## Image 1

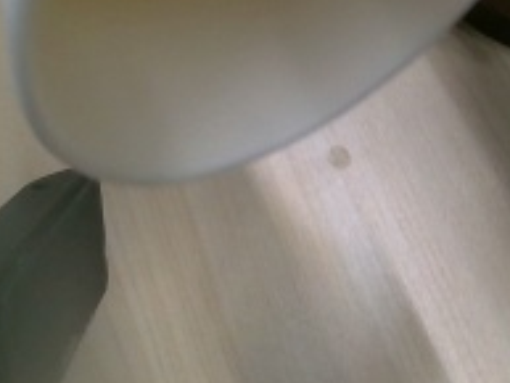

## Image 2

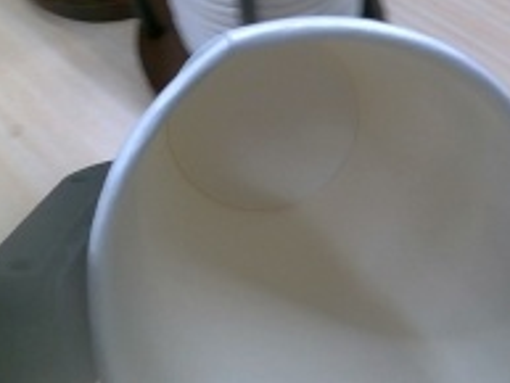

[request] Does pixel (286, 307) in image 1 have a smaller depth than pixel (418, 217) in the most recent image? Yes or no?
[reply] no
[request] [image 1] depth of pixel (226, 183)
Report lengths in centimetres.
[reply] 15.4 cm
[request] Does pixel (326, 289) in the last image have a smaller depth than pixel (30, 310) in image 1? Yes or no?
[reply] no
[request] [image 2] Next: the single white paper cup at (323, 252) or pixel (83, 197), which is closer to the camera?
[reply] pixel (83, 197)
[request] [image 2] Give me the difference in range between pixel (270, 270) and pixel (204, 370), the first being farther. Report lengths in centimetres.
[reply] 3.0 cm
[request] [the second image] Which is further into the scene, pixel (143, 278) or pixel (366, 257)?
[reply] pixel (366, 257)
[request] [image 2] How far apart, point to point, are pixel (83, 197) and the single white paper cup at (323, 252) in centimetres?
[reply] 6.0 cm
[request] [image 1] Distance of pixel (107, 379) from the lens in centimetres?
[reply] 13.6 cm
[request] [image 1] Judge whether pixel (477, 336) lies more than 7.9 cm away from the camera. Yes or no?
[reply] yes
